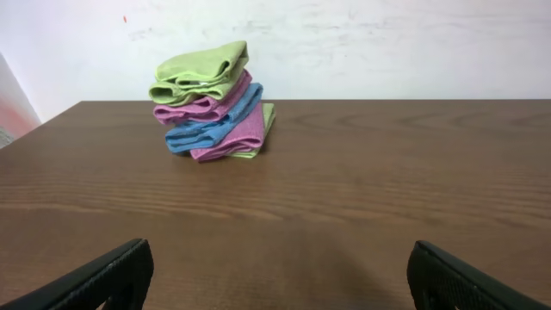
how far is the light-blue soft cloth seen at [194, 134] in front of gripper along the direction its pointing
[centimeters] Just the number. 31
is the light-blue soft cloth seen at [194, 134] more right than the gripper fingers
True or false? false
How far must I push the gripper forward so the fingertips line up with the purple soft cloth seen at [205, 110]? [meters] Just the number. 0.31
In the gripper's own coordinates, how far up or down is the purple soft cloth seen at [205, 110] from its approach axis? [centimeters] 4 down
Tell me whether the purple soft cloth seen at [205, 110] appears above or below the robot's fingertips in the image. above
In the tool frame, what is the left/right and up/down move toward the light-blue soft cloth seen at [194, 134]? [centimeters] 12 left; 8 down
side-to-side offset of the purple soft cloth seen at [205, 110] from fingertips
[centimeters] 10 left
